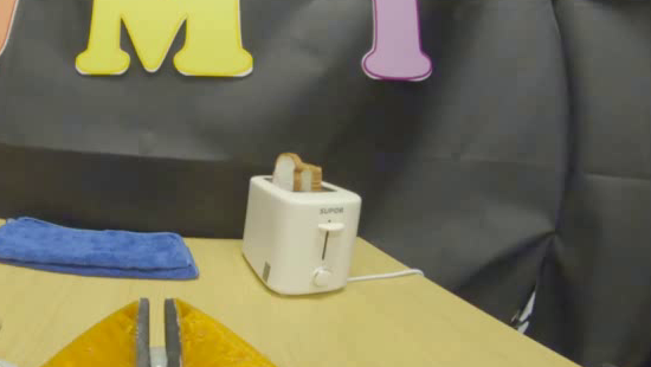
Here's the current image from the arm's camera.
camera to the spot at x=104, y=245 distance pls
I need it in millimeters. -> It's 546 mm away.
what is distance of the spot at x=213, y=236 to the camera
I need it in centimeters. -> Its depth is about 72.2 cm.
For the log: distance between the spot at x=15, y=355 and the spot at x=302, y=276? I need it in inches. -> It comes to 14.5 in.
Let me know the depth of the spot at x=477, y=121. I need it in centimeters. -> Roughly 70.7 cm from the viewpoint.
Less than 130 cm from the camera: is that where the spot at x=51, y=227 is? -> Yep
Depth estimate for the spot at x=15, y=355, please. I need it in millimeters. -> Somewhere near 245 mm.
